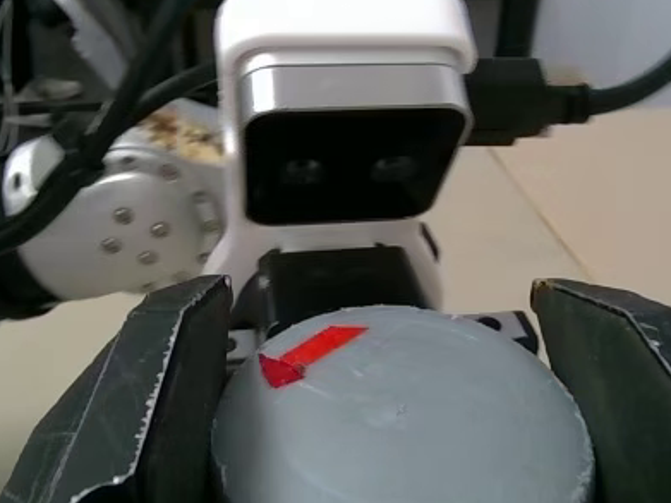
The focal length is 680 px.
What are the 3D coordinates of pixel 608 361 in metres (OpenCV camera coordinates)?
(0.033, 0.013, 0.082)

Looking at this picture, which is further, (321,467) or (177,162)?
(177,162)

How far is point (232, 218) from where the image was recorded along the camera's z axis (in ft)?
0.50

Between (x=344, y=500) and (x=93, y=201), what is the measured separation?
0.521ft

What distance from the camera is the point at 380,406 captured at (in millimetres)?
84

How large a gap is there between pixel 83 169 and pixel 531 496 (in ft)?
0.40

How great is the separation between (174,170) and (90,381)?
146 millimetres

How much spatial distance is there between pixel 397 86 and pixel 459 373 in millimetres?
55

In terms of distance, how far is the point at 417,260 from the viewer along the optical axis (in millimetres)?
163

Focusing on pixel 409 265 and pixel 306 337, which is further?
pixel 409 265

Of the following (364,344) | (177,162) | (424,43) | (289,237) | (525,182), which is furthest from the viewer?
(525,182)

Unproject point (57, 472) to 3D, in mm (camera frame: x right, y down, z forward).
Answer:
(-25, 20, 60)

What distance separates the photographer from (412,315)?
0.323ft

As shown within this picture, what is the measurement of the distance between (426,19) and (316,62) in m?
0.02

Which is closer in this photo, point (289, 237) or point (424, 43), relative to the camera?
point (424, 43)

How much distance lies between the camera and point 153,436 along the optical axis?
63mm

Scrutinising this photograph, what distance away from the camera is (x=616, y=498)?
79 millimetres

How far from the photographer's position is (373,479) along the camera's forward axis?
0.07 m

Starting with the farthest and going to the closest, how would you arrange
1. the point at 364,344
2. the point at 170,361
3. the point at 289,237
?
the point at 289,237, the point at 364,344, the point at 170,361

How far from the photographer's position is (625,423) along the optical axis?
0.256 feet

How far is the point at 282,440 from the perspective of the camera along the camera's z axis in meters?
0.08

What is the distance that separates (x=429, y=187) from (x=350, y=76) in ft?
0.11

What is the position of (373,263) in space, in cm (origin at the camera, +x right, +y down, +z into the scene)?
(0.9, 0.3, 15.6)
